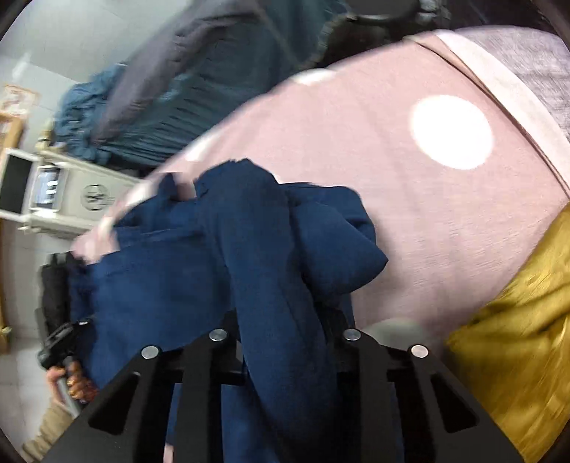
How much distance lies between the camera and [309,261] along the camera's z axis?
0.10 meters

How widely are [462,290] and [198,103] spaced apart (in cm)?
103.7

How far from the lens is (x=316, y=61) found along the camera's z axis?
63.7 centimetres

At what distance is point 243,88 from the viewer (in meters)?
0.73

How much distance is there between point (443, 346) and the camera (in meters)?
0.12

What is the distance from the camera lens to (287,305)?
8.3 centimetres

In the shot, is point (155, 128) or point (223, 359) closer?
point (223, 359)

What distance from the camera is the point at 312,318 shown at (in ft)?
0.28

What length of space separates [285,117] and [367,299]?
212 mm

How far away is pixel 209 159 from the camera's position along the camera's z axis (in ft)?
0.97

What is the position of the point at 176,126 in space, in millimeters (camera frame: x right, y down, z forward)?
(-565, -556, 1008)

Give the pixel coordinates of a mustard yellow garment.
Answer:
(524, 326)

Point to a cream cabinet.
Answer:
(61, 193)

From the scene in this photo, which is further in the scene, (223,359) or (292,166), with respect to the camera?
(292,166)

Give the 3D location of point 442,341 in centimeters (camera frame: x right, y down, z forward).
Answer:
(11.6, 8.1, 12.4)

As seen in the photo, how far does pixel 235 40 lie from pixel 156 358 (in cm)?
75.2

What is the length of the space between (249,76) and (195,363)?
0.85m

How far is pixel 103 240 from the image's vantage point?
0.49m

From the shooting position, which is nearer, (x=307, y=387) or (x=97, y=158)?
(x=307, y=387)
